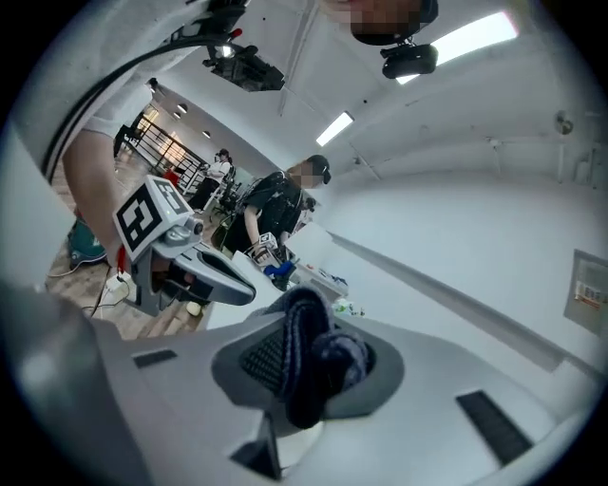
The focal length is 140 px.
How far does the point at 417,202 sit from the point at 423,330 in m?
1.76

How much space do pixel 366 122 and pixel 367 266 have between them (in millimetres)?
2601

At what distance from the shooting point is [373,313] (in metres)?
1.60

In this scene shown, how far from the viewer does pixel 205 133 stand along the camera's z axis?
10.863 ft

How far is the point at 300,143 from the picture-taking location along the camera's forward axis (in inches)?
152.95

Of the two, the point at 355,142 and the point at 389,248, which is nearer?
the point at 389,248

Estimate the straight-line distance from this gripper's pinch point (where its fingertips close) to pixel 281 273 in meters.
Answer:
0.63

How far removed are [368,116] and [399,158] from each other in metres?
0.94

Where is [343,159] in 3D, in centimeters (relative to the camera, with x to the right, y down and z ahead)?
(92.4, -213.5, 343.4)

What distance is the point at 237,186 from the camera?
438.0cm

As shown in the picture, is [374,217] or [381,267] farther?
[374,217]

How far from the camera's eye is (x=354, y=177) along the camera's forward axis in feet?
12.01

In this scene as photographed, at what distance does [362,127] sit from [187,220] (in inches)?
128.53

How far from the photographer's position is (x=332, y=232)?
11.091 feet

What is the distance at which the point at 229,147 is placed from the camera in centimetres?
372.4

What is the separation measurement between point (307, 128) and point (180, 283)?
4.55 metres

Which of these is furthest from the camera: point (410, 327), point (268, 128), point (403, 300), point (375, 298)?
point (268, 128)

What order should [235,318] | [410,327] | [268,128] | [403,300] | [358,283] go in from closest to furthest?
[235,318], [410,327], [403,300], [358,283], [268,128]

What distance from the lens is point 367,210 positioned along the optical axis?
9.133 ft

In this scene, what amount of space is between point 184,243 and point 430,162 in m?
2.93

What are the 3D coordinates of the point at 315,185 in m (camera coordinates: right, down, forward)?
(0.049, -0.362, 0.902)

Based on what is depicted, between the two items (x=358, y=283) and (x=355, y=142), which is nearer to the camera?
(x=358, y=283)

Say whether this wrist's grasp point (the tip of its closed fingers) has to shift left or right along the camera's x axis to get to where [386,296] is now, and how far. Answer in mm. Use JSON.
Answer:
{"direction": "right", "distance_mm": 988}

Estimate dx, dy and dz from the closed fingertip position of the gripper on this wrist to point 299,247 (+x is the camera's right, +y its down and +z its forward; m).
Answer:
(-0.032, -0.023, 0.538)

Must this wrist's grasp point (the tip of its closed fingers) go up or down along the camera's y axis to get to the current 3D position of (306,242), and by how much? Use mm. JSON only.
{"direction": "up", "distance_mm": 44}

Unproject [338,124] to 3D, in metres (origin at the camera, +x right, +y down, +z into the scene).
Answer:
(0.526, -2.020, 2.064)

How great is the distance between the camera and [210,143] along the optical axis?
3503mm
